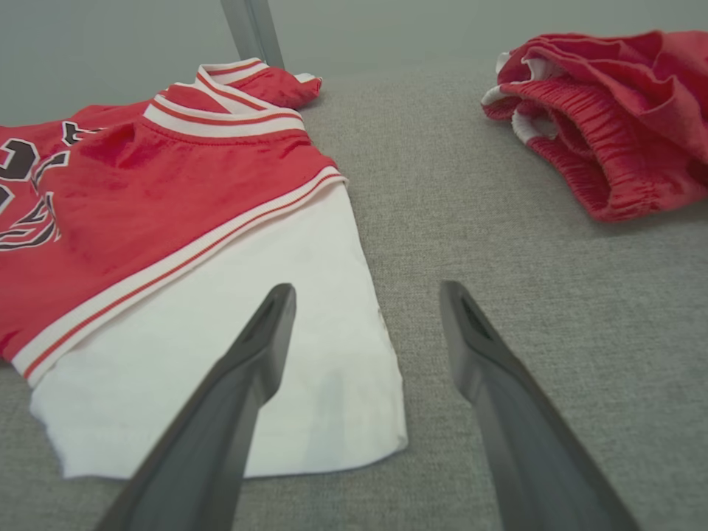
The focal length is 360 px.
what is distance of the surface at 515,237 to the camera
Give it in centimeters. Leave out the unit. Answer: 16.5
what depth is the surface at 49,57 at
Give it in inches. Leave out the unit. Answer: 24.8
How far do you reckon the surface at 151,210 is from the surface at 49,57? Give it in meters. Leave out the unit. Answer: 0.710
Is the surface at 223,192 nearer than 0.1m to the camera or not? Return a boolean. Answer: false
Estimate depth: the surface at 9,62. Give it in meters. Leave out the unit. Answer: 0.634
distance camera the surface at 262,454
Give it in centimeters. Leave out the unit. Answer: 11.8
